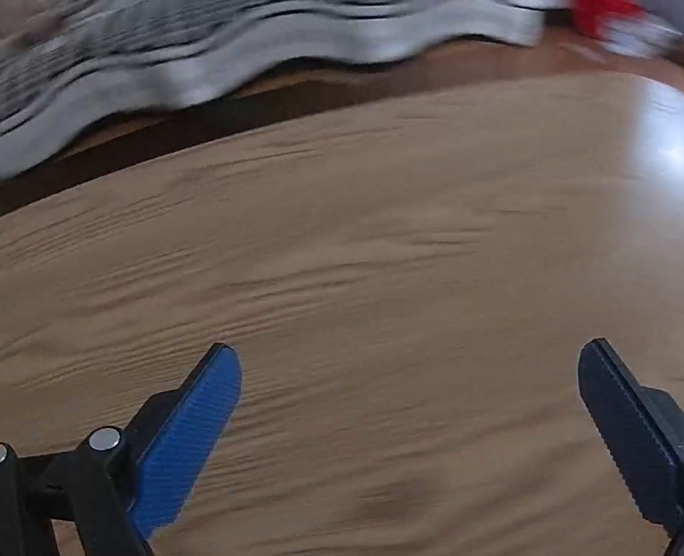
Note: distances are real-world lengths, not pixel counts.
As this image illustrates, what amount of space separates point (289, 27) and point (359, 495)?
2.805ft

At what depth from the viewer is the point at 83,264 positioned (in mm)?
337

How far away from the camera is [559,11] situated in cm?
172.9

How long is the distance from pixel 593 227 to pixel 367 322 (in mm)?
193

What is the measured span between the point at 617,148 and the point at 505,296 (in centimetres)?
23.8

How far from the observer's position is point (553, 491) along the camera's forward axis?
0.624 ft

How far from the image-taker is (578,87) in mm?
457

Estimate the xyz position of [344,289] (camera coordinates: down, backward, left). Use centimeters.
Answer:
(0.7, -29.6, -0.1)

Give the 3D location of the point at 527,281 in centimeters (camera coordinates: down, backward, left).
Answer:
(0.4, -28.0, -12.4)

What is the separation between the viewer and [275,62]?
0.833 m

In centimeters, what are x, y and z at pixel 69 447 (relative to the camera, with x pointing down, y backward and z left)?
(11.2, -23.2, 17.8)

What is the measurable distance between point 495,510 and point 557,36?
216.8 cm

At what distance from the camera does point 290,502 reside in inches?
8.19

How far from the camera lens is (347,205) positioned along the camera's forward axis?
1.150 ft

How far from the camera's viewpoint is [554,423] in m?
0.215

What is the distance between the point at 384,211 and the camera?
34.0 cm

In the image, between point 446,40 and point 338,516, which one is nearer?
point 338,516

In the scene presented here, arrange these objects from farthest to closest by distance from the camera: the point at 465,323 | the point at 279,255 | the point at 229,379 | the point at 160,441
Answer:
the point at 279,255 > the point at 465,323 > the point at 229,379 > the point at 160,441

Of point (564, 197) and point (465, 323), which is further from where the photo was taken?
point (564, 197)

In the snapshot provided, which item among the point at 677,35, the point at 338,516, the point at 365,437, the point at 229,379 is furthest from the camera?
the point at 677,35

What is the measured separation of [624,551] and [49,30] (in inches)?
50.69

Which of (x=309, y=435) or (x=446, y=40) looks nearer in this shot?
(x=309, y=435)

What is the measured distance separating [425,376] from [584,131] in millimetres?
322
